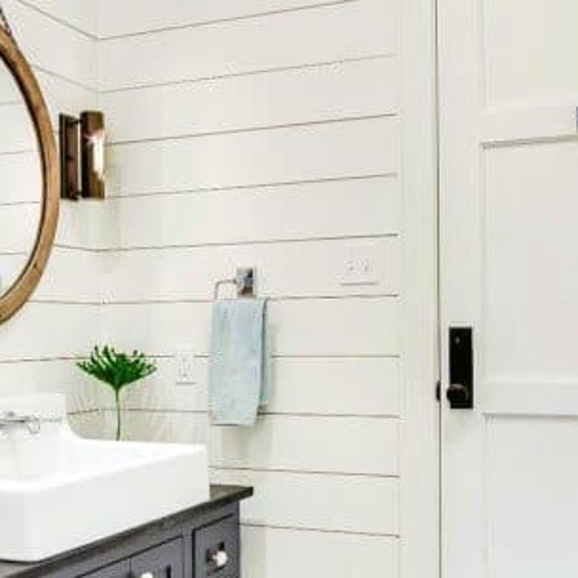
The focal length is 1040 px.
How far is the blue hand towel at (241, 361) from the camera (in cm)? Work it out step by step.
Opposite edges: (238, 296), (238, 426)
Physical span ≈ 38.4 cm
Span in the image = 426 - 296 = 130 px
Depth = focal length × physical span / span in the image = 1040 × 38.4 / 130 = 307.2 cm
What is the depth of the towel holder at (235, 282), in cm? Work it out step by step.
Opposite edges: (213, 284), (256, 284)
Physical span ≈ 12.8 cm
Span in the image = 256 - 213 = 43 px
Depth = focal length × physical span / span in the image = 1040 × 12.8 / 43 = 309.6 cm
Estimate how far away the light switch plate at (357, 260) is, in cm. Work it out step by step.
Opposite edges: (360, 242), (360, 286)
Physical span ≈ 12.9 cm
Span in the image = 286 - 242 = 44 px
Depth = focal length × physical span / span in the image = 1040 × 12.9 / 44 = 304.9 cm
